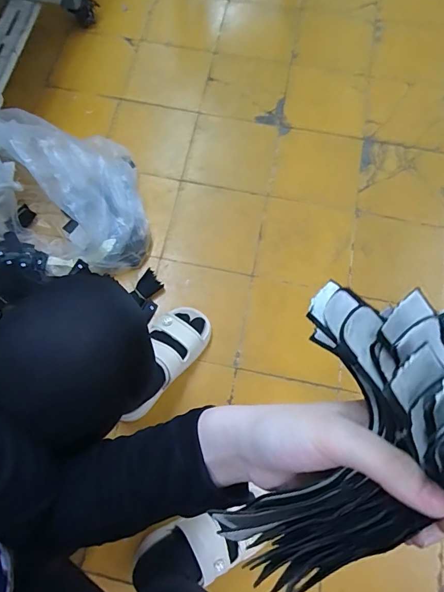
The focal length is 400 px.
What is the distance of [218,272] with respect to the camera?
85.1cm

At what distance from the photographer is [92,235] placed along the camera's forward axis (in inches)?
29.25

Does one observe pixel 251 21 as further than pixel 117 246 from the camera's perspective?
Yes

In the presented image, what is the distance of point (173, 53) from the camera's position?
1.009 meters

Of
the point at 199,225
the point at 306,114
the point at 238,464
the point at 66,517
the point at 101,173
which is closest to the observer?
the point at 238,464

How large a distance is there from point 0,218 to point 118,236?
0.273 metres

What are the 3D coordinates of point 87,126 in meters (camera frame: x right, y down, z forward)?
(-0.318, -0.398, 0.933)

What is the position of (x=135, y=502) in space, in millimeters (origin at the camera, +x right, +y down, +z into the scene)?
(-66, 158, 300)

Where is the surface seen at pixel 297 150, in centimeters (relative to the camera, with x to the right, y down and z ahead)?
(16.9, -33.2, 94.2)

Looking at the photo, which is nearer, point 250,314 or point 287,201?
point 250,314

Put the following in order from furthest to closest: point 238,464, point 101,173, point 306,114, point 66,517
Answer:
1. point 306,114
2. point 101,173
3. point 66,517
4. point 238,464

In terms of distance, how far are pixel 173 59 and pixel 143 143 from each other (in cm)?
26.4

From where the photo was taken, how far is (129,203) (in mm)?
791

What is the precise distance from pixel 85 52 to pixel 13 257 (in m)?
0.563

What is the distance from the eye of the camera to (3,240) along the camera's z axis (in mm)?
767

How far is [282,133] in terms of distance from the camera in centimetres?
95.7

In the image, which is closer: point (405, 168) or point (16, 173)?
point (16, 173)

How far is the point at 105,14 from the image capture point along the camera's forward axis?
99.5 cm

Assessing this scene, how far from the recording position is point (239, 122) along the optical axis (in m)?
0.957

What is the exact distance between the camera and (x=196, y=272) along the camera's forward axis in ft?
2.791

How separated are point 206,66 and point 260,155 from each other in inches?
11.49

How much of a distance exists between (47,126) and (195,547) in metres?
0.759

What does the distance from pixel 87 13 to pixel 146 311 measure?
2.507ft
